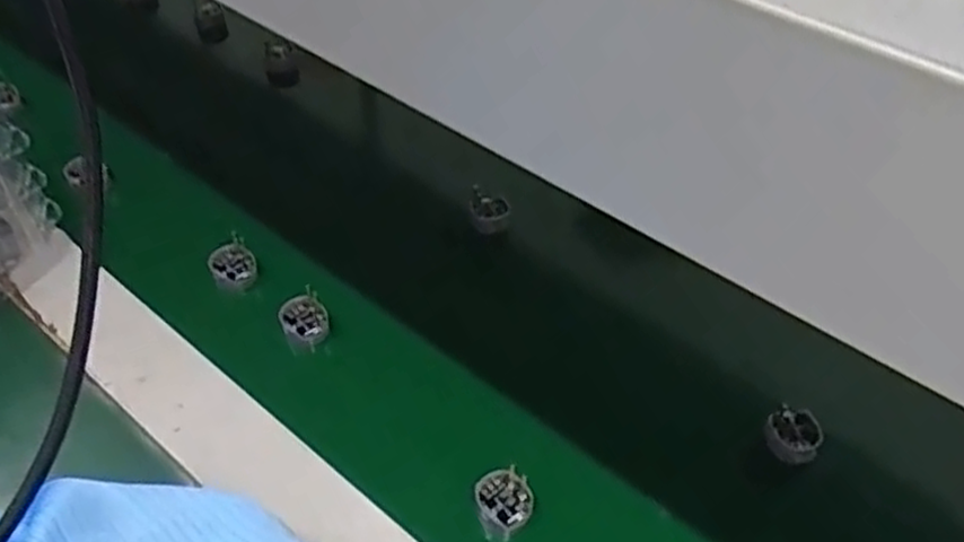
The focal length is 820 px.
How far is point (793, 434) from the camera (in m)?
0.426
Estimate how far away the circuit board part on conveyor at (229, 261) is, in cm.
51.4
